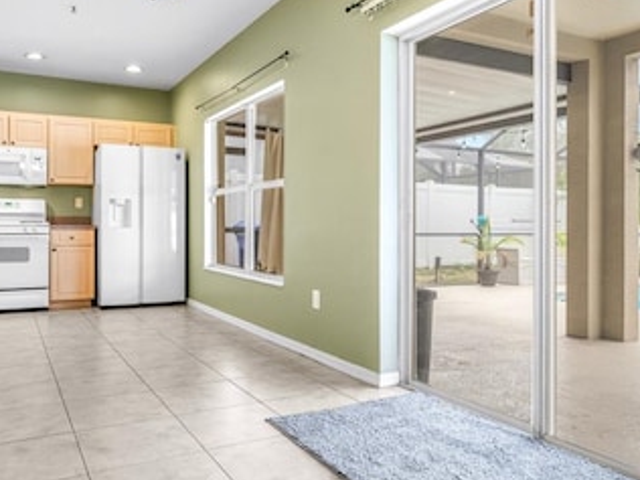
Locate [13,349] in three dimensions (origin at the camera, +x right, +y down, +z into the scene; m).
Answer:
(-2.32, 0.82, 4.08)

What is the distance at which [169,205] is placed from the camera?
6.32 meters

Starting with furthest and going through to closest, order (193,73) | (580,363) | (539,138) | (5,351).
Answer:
(193,73), (5,351), (580,363), (539,138)

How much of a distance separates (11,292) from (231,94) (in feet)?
10.4

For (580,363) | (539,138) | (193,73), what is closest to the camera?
(539,138)

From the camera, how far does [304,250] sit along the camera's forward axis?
3.99m

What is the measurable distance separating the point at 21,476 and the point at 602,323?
9.22ft

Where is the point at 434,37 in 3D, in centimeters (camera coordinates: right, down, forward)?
(63, -115, 315)

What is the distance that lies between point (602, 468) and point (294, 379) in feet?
5.52

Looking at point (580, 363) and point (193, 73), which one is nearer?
point (580, 363)

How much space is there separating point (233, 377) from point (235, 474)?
4.30ft

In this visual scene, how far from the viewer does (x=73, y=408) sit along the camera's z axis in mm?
2793

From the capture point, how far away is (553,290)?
2.45 m

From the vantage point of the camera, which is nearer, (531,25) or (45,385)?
(531,25)

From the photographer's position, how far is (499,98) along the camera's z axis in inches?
113

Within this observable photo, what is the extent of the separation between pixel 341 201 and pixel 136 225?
11.2 feet

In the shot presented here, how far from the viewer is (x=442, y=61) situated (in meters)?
3.20

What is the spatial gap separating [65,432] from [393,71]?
2.54m

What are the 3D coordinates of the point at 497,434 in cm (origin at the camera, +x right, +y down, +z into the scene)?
(76, 84, 252)

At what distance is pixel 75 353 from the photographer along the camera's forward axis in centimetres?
397

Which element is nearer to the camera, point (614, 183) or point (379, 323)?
point (614, 183)

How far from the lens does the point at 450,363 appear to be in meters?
3.64

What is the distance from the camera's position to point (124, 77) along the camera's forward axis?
6.37 metres
